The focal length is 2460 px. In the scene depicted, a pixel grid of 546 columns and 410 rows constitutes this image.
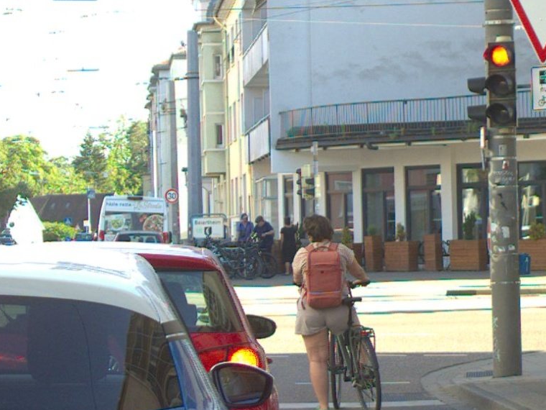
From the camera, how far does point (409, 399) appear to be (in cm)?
2154

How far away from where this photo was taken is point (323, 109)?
243 ft

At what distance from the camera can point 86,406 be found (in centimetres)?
565

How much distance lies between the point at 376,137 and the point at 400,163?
434 centimetres

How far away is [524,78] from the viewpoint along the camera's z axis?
2929 inches

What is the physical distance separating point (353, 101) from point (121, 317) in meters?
68.1

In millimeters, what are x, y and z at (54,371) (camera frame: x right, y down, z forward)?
(-509, 385, 5739)

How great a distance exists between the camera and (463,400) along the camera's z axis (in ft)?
70.8

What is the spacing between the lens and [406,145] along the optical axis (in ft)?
239

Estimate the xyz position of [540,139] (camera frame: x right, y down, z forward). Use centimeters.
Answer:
(748, -182, 6887)

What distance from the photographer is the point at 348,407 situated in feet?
66.8

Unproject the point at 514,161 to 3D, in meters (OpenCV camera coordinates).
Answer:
(6.86, -1.22, 69.82)

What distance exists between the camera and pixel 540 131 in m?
65.5

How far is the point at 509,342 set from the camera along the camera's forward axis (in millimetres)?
29955

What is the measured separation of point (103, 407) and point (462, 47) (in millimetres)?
69090
